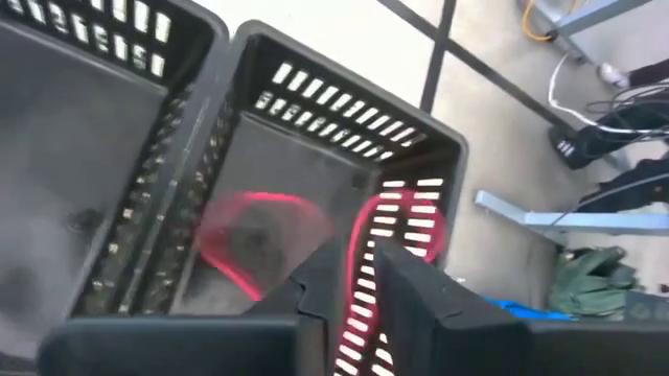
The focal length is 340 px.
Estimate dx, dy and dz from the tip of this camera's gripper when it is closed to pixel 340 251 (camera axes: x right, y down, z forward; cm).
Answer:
(-0.9, -0.2, -1.8)

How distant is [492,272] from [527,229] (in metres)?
0.337

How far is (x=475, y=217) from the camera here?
5.036ft

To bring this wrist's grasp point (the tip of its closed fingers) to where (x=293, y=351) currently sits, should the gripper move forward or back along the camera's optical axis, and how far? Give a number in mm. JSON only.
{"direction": "back", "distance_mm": 73}

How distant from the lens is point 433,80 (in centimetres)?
155.1

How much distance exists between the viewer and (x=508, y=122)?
68.40 inches

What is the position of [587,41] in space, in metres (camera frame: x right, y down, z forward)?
(1.567, -0.916, 2.058)

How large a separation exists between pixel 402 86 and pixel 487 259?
0.876 m

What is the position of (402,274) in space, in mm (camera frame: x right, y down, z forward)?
(16, 19, 78)

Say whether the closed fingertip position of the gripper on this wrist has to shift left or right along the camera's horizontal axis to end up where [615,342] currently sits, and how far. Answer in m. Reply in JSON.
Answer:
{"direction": "right", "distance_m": 0.019}

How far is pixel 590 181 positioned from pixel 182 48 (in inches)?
97.53

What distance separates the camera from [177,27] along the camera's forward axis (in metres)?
0.118

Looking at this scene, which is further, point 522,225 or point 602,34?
point 602,34

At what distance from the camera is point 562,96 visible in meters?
1.960

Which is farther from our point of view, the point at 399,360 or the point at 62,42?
the point at 62,42

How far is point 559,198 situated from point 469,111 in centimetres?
78.5

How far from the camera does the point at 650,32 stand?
2.408 m

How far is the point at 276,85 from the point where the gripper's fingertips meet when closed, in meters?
0.082

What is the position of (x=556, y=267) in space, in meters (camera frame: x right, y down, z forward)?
(1.200, 0.415, 1.799)

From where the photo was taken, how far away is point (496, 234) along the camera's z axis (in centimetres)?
159.4

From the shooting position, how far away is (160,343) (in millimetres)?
36

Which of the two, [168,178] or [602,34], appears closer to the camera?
[168,178]

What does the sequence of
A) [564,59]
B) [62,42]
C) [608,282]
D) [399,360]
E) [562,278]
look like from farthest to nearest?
[564,59] → [562,278] → [608,282] → [62,42] → [399,360]

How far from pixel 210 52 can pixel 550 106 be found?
7.430ft

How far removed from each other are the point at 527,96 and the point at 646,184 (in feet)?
2.265

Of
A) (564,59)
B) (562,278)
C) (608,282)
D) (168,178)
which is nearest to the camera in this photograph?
(168,178)

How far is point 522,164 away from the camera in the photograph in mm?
1760
